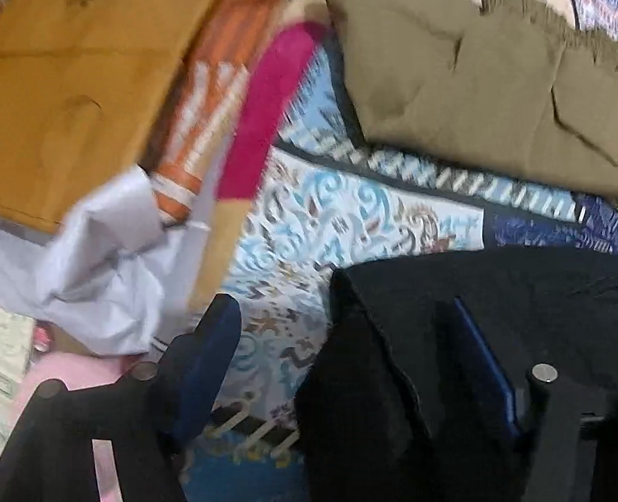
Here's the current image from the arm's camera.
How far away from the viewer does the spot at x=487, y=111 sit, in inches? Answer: 7.1 in
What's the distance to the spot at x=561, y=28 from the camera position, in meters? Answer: 0.210 m
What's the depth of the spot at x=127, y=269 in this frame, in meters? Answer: 0.231 m
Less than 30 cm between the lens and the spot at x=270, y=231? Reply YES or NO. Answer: YES
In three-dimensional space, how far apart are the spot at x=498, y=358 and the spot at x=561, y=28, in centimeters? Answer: 31.1 cm
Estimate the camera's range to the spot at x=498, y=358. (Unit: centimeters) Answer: 7.5 cm
